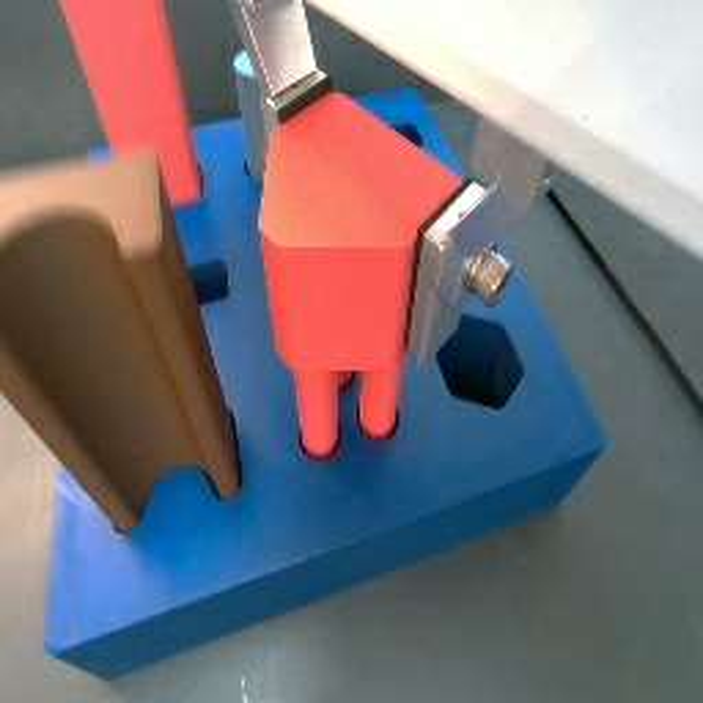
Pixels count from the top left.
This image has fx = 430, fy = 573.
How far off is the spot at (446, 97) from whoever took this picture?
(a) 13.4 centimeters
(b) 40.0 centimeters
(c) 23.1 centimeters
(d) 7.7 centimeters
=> (b) 40.0 centimeters
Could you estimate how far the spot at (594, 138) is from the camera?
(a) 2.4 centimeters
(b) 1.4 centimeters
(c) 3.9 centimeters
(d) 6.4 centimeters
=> (d) 6.4 centimeters
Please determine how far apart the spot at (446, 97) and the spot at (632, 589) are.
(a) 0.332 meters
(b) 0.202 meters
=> (a) 0.332 meters
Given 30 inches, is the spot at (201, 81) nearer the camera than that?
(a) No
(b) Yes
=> (b) Yes
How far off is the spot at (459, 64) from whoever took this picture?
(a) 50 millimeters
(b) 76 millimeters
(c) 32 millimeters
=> (b) 76 millimeters
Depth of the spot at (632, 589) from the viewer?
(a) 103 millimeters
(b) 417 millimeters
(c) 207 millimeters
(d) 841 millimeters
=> (c) 207 millimeters
